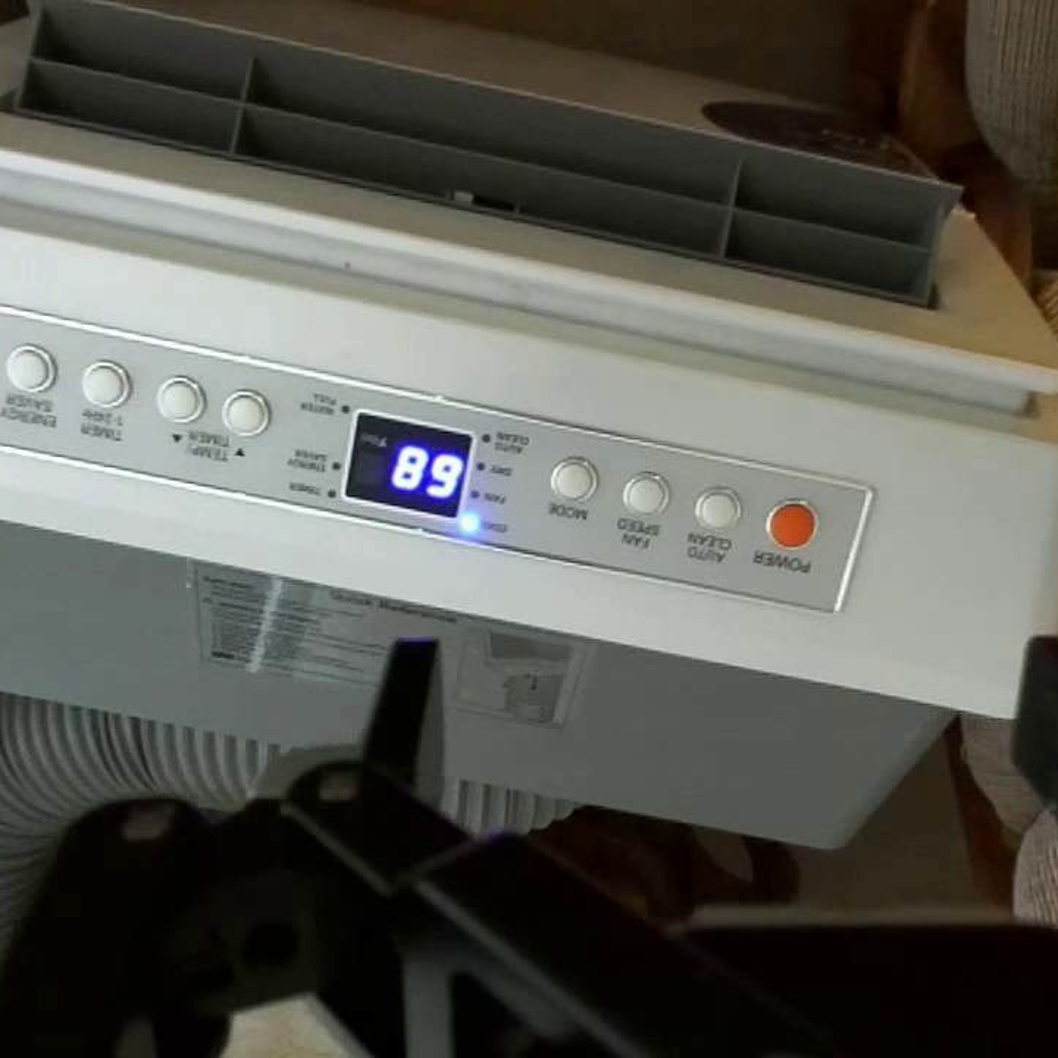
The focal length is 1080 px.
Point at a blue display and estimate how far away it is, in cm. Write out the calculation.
Location: (406, 472)
Edges: (352, 454), (464, 477)
Size in the image = √((464 - 352)² + (477 - 454)²) = 114 px
True size ≈ 3.9 cm
Depth = focal length · true size / size in the image = 1080 · 3.9 / 114 = 36.9 cm
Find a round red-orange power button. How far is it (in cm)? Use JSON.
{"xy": [792, 519], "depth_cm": 37.3}
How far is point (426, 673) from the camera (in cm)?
13.9
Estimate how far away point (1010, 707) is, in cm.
38.9
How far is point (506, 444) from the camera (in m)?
0.369
